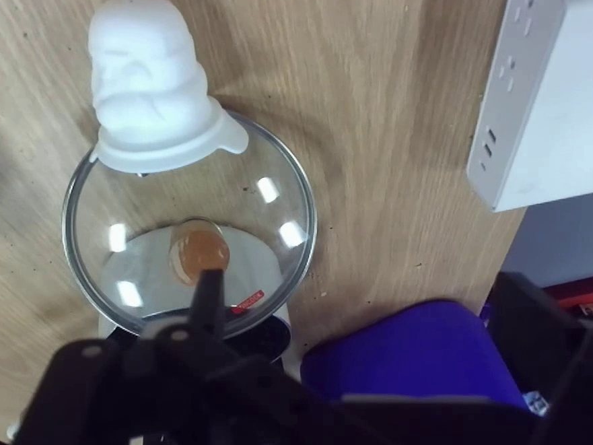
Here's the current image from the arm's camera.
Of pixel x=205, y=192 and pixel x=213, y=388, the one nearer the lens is pixel x=213, y=388.
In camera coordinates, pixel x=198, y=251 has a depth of 11.5 in.
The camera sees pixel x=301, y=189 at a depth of 13.5 in.
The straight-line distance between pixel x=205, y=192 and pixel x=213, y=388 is 11.6 in.
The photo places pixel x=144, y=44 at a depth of 9.3 in.
